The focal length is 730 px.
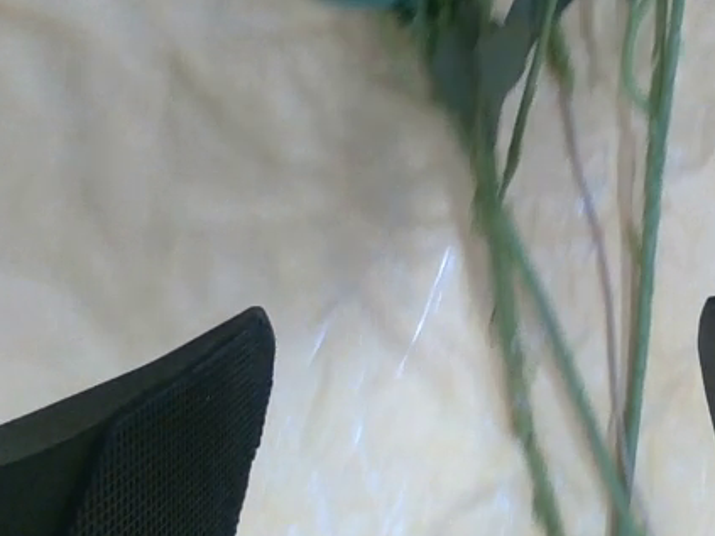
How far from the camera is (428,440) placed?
0.782ft

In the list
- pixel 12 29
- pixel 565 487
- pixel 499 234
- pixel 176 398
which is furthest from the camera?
pixel 565 487

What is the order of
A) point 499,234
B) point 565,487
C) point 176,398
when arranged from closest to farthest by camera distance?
point 176,398 → point 499,234 → point 565,487

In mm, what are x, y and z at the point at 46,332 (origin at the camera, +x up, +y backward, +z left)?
(-16, -209, 79)

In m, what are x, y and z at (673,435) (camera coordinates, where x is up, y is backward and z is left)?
(-0.061, -0.250, -0.113)

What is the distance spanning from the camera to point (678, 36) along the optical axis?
21.7cm

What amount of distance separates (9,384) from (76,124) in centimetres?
7.0

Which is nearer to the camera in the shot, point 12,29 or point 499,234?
point 12,29

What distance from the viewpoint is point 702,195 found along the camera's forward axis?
0.23 m

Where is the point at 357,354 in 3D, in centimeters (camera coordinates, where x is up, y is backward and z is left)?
(-2.6, -22.7, -0.1)

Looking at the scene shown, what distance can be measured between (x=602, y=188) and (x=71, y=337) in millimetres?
160

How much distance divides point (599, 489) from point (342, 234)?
130 millimetres

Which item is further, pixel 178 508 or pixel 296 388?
pixel 296 388

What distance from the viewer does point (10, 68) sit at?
197mm

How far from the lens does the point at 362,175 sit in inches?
8.56

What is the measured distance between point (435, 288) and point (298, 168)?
5.5cm

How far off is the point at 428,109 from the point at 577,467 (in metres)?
0.13

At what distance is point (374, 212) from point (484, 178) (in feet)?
0.12

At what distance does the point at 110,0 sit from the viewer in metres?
0.20

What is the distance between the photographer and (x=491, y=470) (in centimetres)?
24.4

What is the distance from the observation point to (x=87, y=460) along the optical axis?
9.1 cm

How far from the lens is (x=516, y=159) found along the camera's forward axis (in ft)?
0.73
